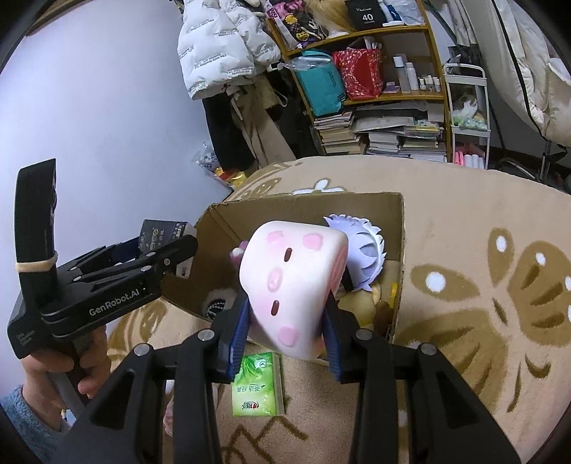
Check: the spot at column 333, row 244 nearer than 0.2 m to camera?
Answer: Yes.
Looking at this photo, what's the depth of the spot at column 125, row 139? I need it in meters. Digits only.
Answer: 0.843
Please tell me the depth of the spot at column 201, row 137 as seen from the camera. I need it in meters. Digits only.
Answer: 1.158
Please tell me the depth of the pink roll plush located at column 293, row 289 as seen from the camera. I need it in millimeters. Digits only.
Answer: 97
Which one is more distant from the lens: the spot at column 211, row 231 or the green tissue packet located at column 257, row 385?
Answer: spot at column 211, row 231
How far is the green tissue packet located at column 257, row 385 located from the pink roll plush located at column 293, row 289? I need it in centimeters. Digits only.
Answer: 16.2
